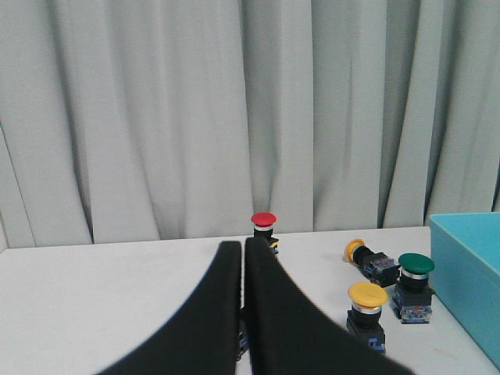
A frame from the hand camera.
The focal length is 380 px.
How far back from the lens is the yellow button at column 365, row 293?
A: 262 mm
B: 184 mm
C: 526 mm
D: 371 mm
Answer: D
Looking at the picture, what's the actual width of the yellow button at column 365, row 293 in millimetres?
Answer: 25 mm
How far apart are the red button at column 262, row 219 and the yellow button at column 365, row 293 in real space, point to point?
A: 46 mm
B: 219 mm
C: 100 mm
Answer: B
